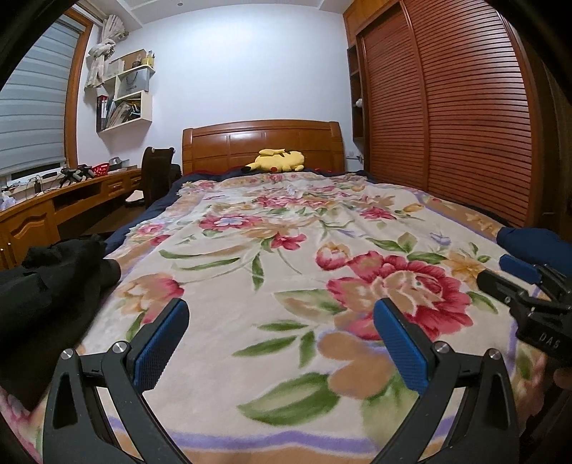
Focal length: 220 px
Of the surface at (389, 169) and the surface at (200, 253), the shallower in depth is the surface at (200, 253).
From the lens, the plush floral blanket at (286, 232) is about 0.593 m away.
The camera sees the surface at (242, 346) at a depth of 0.240 m.
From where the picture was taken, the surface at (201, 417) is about 0.145 m away.
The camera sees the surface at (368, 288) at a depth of 0.343 m.
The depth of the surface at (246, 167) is 1.525 m.
